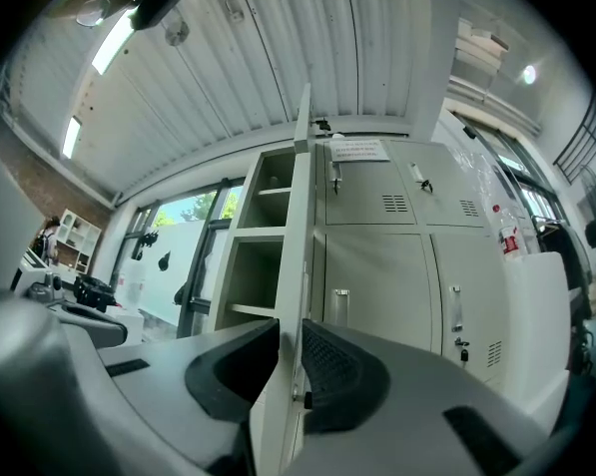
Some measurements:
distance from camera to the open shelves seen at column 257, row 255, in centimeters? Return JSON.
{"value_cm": 60}
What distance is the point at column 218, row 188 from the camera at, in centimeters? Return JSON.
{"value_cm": 184}
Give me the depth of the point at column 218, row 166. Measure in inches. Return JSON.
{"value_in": 64}
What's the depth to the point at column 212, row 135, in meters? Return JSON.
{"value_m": 1.53}
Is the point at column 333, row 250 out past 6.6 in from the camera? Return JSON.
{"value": true}
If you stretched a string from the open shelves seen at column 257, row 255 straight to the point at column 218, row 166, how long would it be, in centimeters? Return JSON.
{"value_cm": 161}
